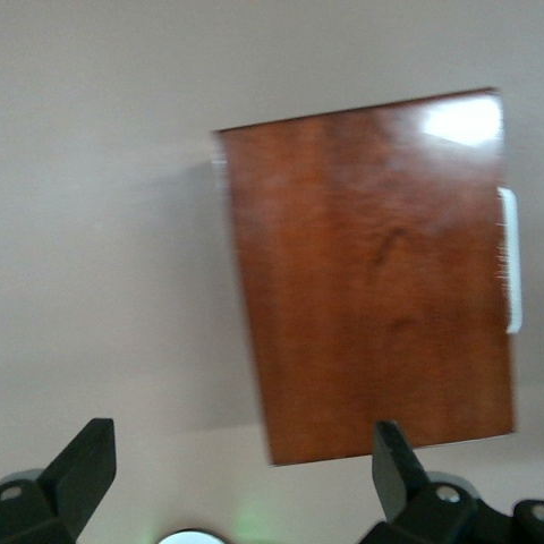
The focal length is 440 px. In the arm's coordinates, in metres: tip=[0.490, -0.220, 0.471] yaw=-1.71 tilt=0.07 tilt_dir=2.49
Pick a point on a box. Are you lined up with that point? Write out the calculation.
Box: at (374, 273)
Where the gripper would land: (269, 300)
Offset right in the picture ≈ 0.100 m
Offset up in the picture ≈ 0.025 m
Picture right, in the arm's axes = (cos(yaw), sin(yaw)) = (cos(-1.71), sin(-1.71)) = (-0.139, -0.990)
Picture up, in the arm's axes = (-sin(yaw), cos(yaw)) = (0.990, -0.139)
Move = offset right · picture right + offset up · picture up = 0.100 · (-0.139, -0.990) + 0.025 · (0.990, -0.139) = (0.011, -0.102) m
Target = tip + move = (0.490, -0.220) + (0.011, -0.102) = (0.501, -0.322) m
Length of the move = √(0.011² + (-0.102)²) = 0.103 m
Lined up (within 0.02 m)? 0.103 ≥ 0.02, so no
